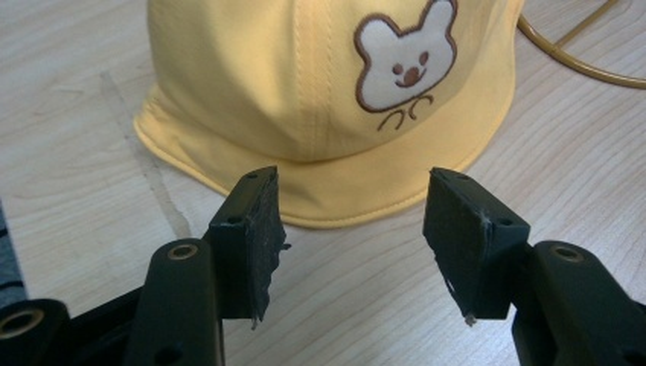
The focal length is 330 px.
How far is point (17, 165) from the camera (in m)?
0.200
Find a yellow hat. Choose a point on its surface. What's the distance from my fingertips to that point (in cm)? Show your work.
Where the fingertips would meet: at (351, 205), depth ≈ 11.4 cm
Yellow hat: at (351, 92), depth ≈ 12.5 cm
Forward = object depth − fingertip depth = 12.5 − 11.4 = 1.1 cm
Right of the fingertips ≈ 0.1 cm
Down from the fingertips ≈ -4.2 cm
Distance = √(forward² + right² + down²) = √(1.1² + 0.1² + (-4.2)²) = 4.3 cm
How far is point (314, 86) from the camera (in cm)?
12.1
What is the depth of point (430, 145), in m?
0.171
